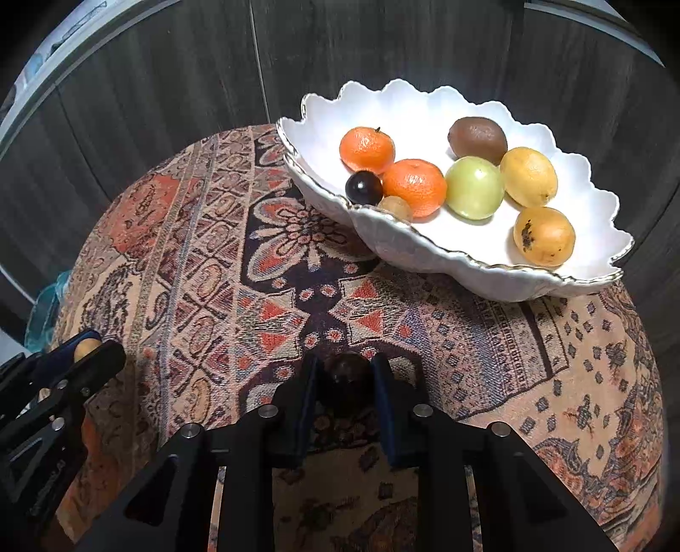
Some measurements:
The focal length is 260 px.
Q: Which sits further from the lens, the spot at pixel (313, 388) or the spot at pixel (443, 355)?
A: The spot at pixel (443, 355)
Q: Can you see whether the spot at pixel (218, 404) or the spot at pixel (194, 193) is farther from the camera?
A: The spot at pixel (194, 193)
Q: How far does the camera sit from the spot at pixel (391, 308) (centimeters)?
A: ~15 cm
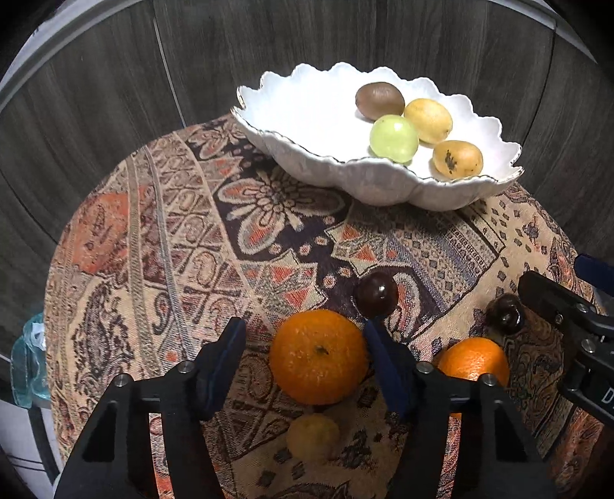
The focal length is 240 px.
Q: Which sits further from the lens, the spot at pixel (219, 95) or the spot at pixel (492, 259)?
A: The spot at pixel (219, 95)
Q: Can you see whether the spot at pixel (110, 199) or the spot at pixel (301, 332) is farther from the camera?
A: The spot at pixel (110, 199)
Q: How far does the camera sit from the spot at pixel (388, 99) (centimeters)?
A: ~22 cm
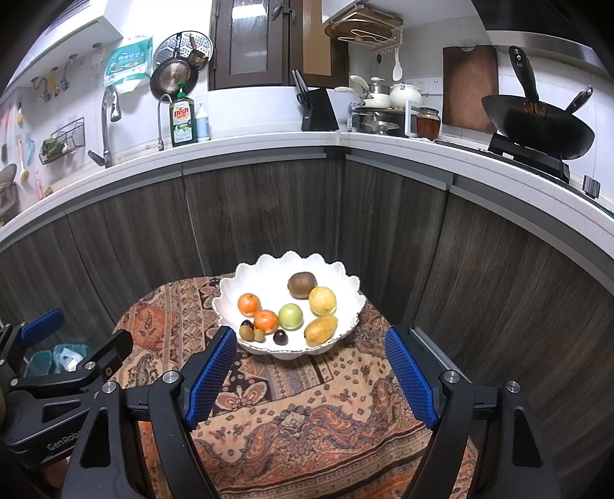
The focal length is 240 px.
Q: Which sits further from the lens, the spot at pixel (311, 119) or the spot at pixel (480, 325)?
A: The spot at pixel (311, 119)
Q: Can you see whether the spot at pixel (465, 175) or the spot at pixel (199, 79) is farther from the camera?
A: The spot at pixel (199, 79)
Q: How far does the camera sit from the spot at pixel (178, 237) (centimeters)?
A: ~57 cm
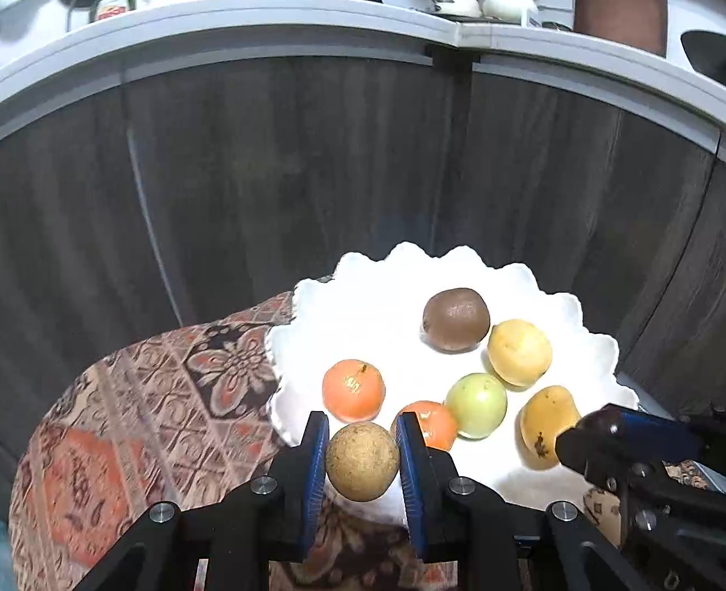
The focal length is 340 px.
Q: Which sits further from the lens, the spot at pixel (523, 479) or the spot at pixel (82, 297)?
A: The spot at pixel (82, 297)
Q: Can you see whether the spot at pixel (549, 470) or the spot at pixel (349, 575) is farther from the camera?
A: The spot at pixel (549, 470)
Q: How far does the camera sit from the spot at pixel (142, 300) (centimeters)?
A: ~36 cm
